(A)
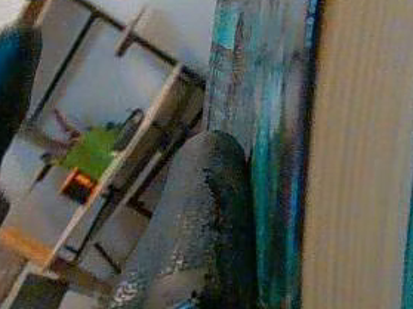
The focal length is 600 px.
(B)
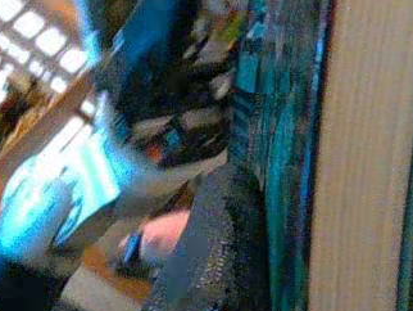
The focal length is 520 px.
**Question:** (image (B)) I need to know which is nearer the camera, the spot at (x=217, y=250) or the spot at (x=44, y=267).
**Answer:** The spot at (x=217, y=250).

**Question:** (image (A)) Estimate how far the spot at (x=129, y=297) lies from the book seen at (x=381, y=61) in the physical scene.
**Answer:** Around 0.035 m.

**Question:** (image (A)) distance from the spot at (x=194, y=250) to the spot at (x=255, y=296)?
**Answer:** Around 0.008 m.

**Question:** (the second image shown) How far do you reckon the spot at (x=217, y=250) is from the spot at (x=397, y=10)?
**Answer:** Around 0.036 m.

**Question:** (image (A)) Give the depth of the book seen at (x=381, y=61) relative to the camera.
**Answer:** Around 0.056 m.

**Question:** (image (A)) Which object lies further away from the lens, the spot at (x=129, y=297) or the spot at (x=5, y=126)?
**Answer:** The spot at (x=5, y=126).

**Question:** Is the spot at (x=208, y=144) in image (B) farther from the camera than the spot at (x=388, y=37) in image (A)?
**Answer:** Yes.

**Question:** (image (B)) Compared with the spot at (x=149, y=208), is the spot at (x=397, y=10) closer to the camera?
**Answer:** Yes.

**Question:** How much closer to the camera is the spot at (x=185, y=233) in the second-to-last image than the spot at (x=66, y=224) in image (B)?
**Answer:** 0.234 m.

